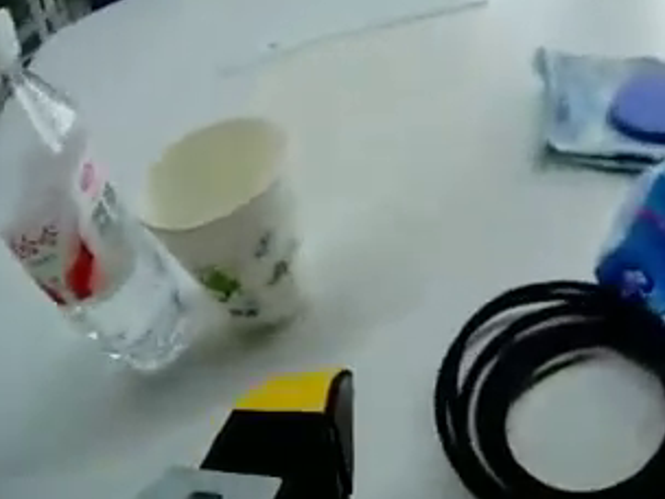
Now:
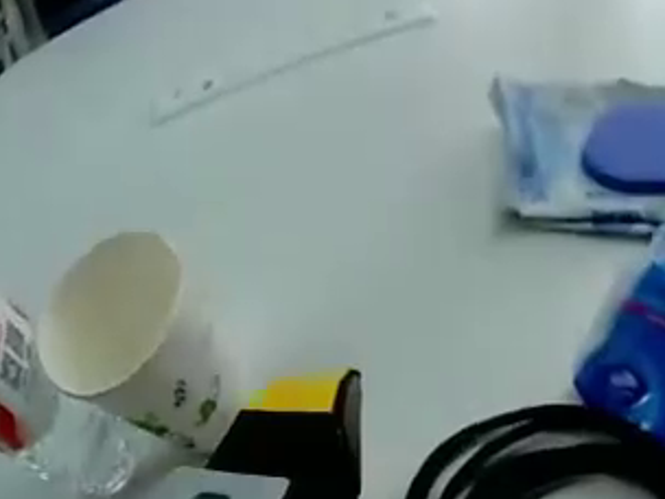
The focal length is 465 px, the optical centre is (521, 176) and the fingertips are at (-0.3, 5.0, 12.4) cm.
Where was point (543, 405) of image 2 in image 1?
[568, 282]
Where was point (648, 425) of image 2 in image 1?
[656, 311]
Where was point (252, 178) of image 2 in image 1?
[317, 119]
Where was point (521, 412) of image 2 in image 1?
[548, 287]
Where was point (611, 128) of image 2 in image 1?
[636, 92]
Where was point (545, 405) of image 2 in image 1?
[569, 283]
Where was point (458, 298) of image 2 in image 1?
[499, 212]
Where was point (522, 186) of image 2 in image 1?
[557, 128]
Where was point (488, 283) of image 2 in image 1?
[525, 202]
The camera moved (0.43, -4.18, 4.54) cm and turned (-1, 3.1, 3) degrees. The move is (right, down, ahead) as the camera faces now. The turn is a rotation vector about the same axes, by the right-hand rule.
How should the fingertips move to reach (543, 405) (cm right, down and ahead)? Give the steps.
Same point in image 1: (568, 282)
Lens distortion: too large to triangulate
Depth by eye ≈ 16.5 cm
Right of the camera ≈ 0.9 cm
Down from the camera ≈ 8.9 cm
From the fingertips = (right, down, depth) − fingertips = (0.9, 8.9, 16.5) − (-0.3, 5.0, 12.4) = (1.2, 3.9, 4.1) cm
Between the fingers? no
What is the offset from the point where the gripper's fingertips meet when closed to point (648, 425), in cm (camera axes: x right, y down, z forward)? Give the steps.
Same point in image 1: (656, 311)
Lens distortion: too large to triangulate
Depth by eye ≈ 15.9 cm
Right of the camera ≈ 5.0 cm
Down from the camera ≈ 9.8 cm
From the fingertips = (right, down, depth) − fingertips = (5.0, 9.8, 15.9) − (-0.3, 5.0, 12.4) = (5.3, 4.8, 3.5) cm
Between the fingers? no
